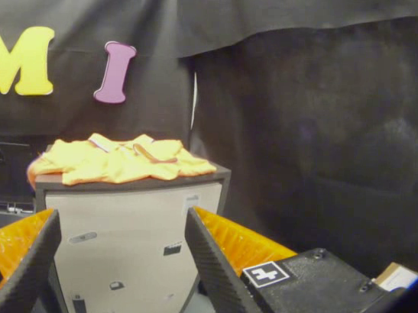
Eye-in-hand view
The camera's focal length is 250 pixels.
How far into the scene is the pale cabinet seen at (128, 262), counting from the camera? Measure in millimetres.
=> 495 mm
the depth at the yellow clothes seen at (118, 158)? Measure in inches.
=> 20.0 in
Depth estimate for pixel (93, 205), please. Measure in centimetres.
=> 40.0 cm
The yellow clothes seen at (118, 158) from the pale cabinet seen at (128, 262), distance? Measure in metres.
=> 0.281 m
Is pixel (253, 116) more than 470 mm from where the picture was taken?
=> Yes
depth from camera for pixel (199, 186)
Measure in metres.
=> 0.503 m
